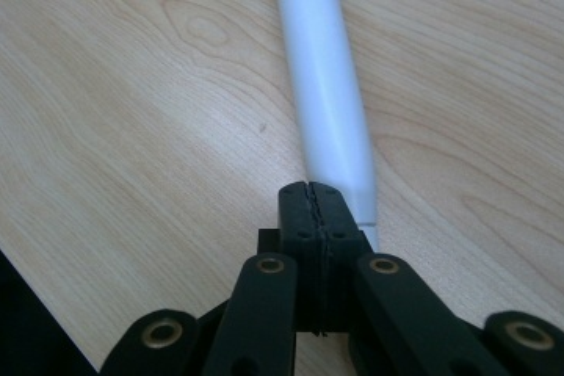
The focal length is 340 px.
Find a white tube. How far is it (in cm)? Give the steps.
Position in the image: (326, 90)
Endpoints: (301, 130), (364, 118)
Apparent span = √((364 - 301)² + (130 - 118)²) = 64 px
Actual span ≈ 2.4 cm
Depth = focal length × actual span / apparent span = 340 × 2.4 / 64 = 12.8 cm
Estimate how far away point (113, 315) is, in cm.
12.7
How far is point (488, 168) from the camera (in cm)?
12.6
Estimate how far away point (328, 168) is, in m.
0.12
